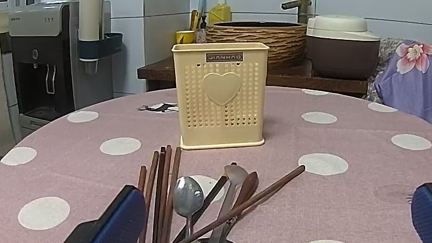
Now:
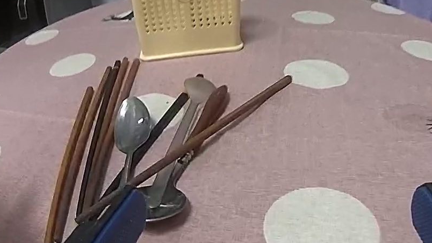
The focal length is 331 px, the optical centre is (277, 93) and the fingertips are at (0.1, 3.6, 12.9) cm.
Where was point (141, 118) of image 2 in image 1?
[196, 192]
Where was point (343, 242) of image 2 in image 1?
out of view
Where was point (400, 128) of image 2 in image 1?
[386, 201]
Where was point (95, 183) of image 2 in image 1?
[165, 235]
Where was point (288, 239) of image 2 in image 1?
out of view
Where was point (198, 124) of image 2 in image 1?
[238, 199]
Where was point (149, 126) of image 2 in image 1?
[202, 198]
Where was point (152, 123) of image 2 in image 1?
[203, 196]
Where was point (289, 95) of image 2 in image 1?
[303, 180]
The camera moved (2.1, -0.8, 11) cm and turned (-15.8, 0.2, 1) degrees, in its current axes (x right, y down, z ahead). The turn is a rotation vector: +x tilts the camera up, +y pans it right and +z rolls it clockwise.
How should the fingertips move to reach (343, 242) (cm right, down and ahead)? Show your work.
Same point in image 1: out of view, so can't triangulate
Depth by eye ~ 17.9 cm
Right of the camera ~ 3.9 cm
Down from the camera ~ 8.9 cm
From the fingertips = (right, down, depth) - fingertips = (3.9, 8.9, 17.9) - (0.1, 3.6, 12.9) = (3.8, 5.3, 5.0) cm
Between the fingers? no
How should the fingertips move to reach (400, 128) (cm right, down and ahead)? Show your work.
Same point in image 1: (386, 201)
Lens distortion: too large to triangulate
Depth by eye ~ 27.7 cm
Right of the camera ~ 10.8 cm
Down from the camera ~ 3.1 cm
From the fingertips = (right, down, depth) - fingertips = (10.8, 3.1, 27.7) - (0.1, 3.6, 12.9) = (10.7, -0.5, 14.8) cm
Between the fingers? no
